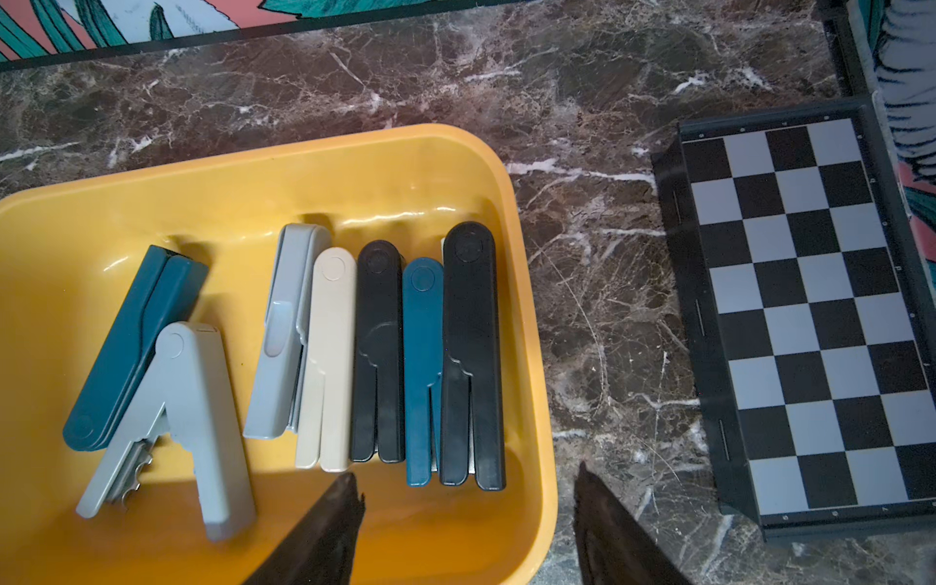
how far to strafe and how far to raise or lower to aim at the shallow yellow plastic storage box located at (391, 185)
Tell me briefly. It needs 5.3 cm to the left and 5.1 cm up.
How far does the chequered board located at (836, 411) sit to either side of the jaws? Tell me briefly. 22.3 cm to the right or so.
Determine the axial distance between the fingertips and the chequered board. Tell me briefly. Approx. 8.8 cm.
